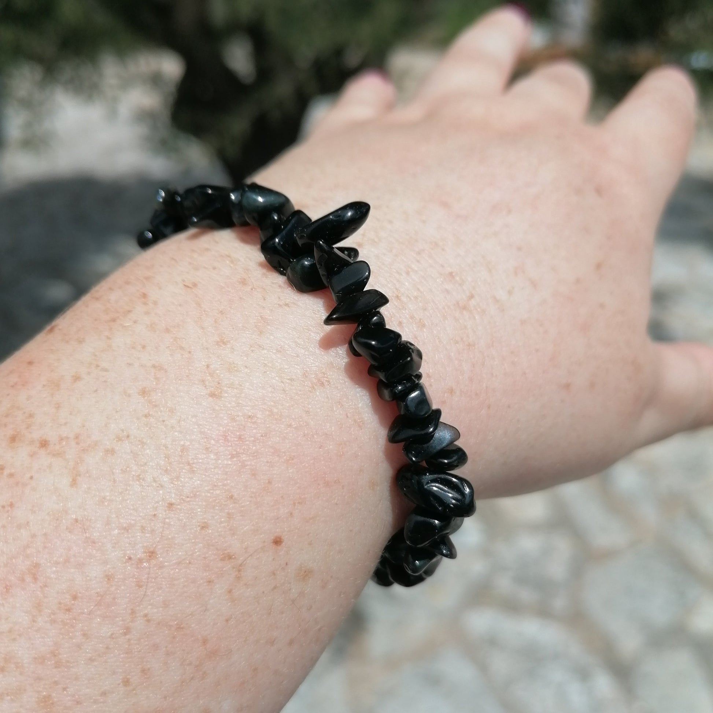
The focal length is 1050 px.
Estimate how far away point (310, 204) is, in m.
0.173
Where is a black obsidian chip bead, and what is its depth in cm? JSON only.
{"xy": [437, 491], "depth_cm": 15.0}
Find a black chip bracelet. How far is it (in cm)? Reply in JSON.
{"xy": [368, 340], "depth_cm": 14.8}
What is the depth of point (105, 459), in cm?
14.0
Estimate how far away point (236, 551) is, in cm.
14.1
